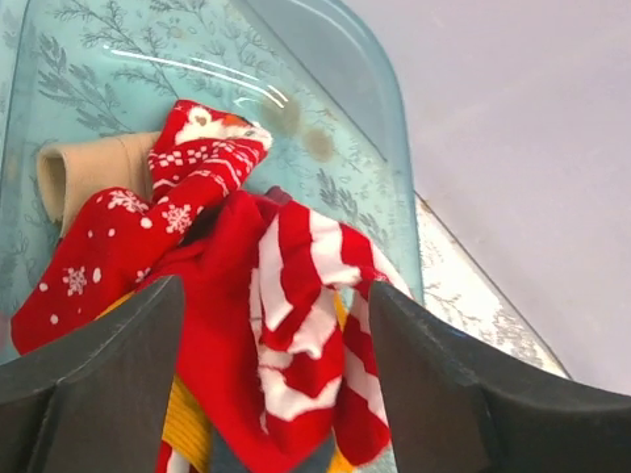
From this vantage point, how far off is the surface at 459,212 in inches? Leave out the unit.

18.8

What depth does the camera see the striped sock @ 309,306 at in inches? Leave out the unit.

8.6

How far does the surface at 459,212 sit from the striped sock @ 309,306 in inches? Leave out the unit.

11.6

what depth is the surface at 355,359 at
In inches, please. Leave out the unit.

9.4

what is the distance from camera to the surface at 373,465 minus the distance to the surface at 272,367
In inches, please. Leave out the unit.

5.9

farther from camera: the surface at 213,337 or the surface at 460,428?

surface at 213,337

I want to know how far the surface at 216,343 is from the camera. In inches, please. Leave out the unit.

9.1

